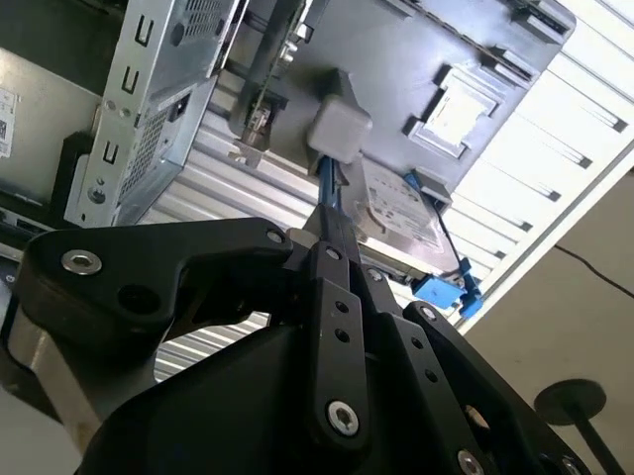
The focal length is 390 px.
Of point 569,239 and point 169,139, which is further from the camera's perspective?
point 569,239

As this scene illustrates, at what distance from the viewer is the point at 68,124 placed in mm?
196

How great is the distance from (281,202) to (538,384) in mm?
1833

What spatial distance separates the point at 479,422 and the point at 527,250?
0.385 m

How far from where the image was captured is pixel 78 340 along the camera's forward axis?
66mm

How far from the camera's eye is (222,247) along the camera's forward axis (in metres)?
0.091

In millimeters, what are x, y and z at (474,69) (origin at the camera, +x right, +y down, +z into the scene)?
(128, -136, 316)

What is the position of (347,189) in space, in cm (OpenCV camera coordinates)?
(2.2, -3.3, 27.6)

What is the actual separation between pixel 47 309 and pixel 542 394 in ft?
7.010

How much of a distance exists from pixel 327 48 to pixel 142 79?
7.21 inches

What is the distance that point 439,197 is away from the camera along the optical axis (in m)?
0.337

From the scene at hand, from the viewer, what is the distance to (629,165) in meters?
0.365

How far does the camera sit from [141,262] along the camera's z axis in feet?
0.250

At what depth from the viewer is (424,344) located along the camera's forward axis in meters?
0.093

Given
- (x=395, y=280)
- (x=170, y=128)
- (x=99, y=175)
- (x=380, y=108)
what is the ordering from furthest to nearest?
1. (x=380, y=108)
2. (x=170, y=128)
3. (x=395, y=280)
4. (x=99, y=175)

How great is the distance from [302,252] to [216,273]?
0.036 meters

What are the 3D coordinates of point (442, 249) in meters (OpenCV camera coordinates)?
(0.088, 0.009, 0.275)

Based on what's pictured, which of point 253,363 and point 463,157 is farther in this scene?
point 463,157

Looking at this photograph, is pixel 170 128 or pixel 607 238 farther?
pixel 607 238

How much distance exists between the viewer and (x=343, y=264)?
114 mm

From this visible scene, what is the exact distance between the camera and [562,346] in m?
1.606

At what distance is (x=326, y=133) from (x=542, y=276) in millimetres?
1466

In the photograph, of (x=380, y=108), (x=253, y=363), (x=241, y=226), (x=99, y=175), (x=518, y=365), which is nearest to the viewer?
(x=253, y=363)
